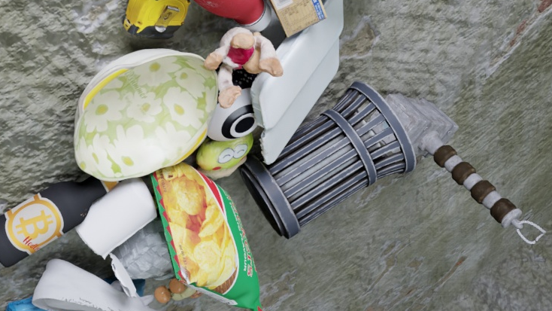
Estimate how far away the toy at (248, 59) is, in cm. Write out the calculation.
Edge pixels: (217, 99), (280, 61)
Real size: about 8.4 cm
Apparent size = sqrt((280 - 217)^2 + (99 - 61)^2) = 74 px
Focal length: about 690 px
Depth = focal length * real size / apparent size = 690 * 8.4 / 74 = 78.3 cm
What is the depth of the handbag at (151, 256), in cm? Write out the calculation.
Edge pixels: (152, 222), (194, 298)
Real size: about 13.0 cm
Apparent size = sqrt((194 - 152)^2 + (298 - 222)^2) = 87 px
Depth = focal length * real size / apparent size = 690 * 13.0 / 87 = 103.1 cm
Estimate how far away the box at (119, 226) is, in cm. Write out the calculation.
Edge pixels: (78, 225), (136, 297)
Real size: about 12.2 cm
Apparent size = sqrt((136 - 78)^2 + (297 - 225)^2) = 92 px
Depth = focal length * real size / apparent size = 690 * 12.2 / 92 = 91.5 cm
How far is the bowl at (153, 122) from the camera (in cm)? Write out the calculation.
Edge pixels: (76, 109), (215, 109)
Real size: about 16.2 cm
Apparent size = 215 - 76 = 139 px
Depth = focal length * real size / apparent size = 690 * 16.2 / 139 = 80.4 cm
